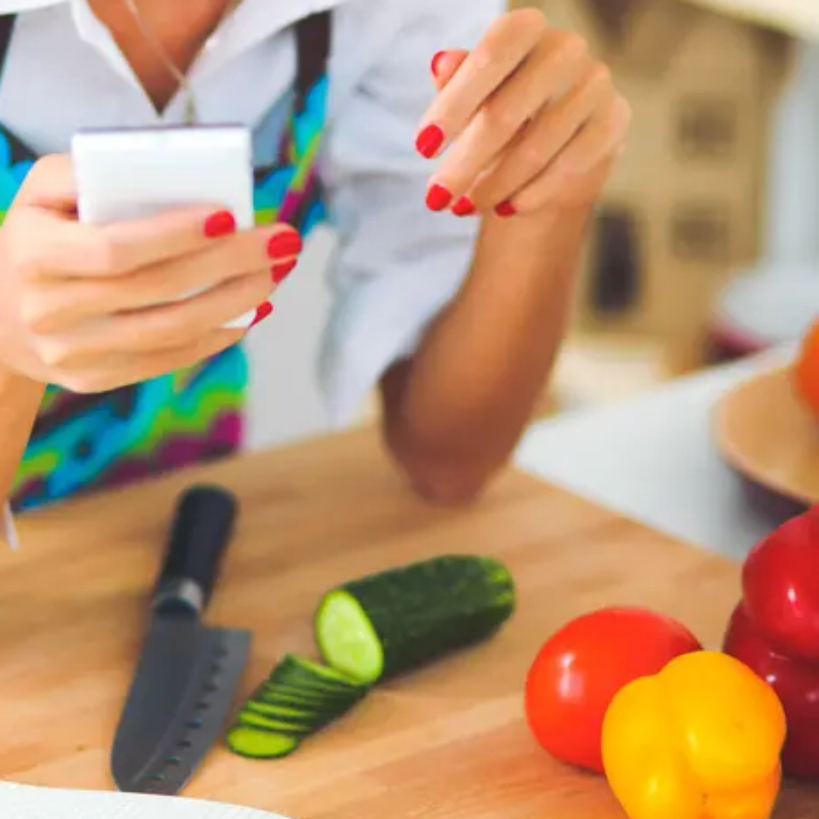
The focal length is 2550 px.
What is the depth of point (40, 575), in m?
1.312
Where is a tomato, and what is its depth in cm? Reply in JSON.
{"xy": [595, 675], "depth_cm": 110.3}
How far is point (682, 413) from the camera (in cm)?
157.3
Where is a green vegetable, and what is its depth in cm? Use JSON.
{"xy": [373, 645], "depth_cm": 118.6}
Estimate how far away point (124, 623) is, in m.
1.261
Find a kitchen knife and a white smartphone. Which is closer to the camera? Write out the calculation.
Kitchen knife: at (181, 657), depth ~ 120.1 cm
White smartphone: at (165, 173), depth ~ 100.0 cm
Compare the depths: 100.0 < 120.1
Closer to the camera: white smartphone
